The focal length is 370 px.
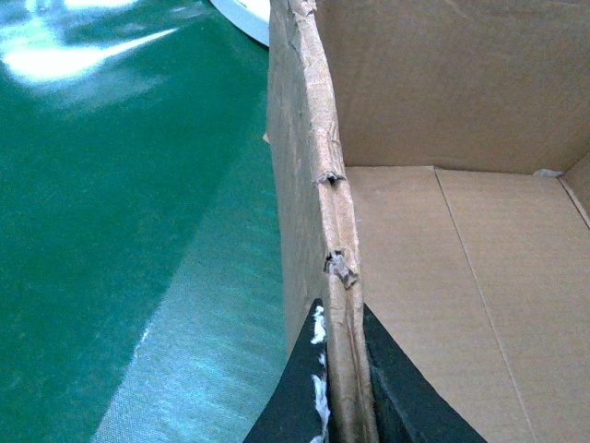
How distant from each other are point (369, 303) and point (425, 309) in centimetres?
4.4

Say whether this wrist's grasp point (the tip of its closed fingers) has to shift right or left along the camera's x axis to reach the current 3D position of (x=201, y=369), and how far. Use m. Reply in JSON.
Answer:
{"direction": "left", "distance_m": 0.081}

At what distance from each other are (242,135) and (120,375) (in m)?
0.247

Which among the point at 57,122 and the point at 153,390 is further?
the point at 57,122

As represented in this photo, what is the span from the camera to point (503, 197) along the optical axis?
353 mm

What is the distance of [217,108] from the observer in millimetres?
404

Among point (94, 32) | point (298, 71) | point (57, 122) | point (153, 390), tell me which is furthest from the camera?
point (94, 32)

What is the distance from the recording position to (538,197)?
0.358 meters

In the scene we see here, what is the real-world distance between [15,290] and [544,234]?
0.439 m

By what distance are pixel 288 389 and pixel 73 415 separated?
0.799ft

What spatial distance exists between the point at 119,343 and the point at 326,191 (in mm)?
236

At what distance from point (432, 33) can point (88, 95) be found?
0.349 m

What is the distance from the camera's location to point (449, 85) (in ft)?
0.946

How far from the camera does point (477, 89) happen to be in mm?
294

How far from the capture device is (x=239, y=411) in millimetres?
251

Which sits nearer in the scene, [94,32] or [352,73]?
[352,73]

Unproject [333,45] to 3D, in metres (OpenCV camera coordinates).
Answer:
(0.019, -0.123, 0.248)

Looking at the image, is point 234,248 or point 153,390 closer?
point 153,390

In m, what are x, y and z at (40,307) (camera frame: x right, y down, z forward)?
(-0.195, 0.058, 0.273)

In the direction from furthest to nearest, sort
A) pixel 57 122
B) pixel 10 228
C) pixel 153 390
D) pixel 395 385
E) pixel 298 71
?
pixel 57 122, pixel 10 228, pixel 153 390, pixel 298 71, pixel 395 385

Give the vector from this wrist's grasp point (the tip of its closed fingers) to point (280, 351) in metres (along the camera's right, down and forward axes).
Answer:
(-0.026, 0.067, 0.175)

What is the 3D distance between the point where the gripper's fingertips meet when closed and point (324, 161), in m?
0.042

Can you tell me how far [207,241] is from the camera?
12.49 inches

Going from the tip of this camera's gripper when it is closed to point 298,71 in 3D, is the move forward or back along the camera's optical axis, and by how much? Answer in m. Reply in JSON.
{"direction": "forward", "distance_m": 0.038}

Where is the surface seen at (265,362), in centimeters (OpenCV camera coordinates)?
(-2.8, 9.6, 27.0)

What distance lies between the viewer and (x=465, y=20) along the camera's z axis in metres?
0.247

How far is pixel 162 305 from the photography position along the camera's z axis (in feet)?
0.930
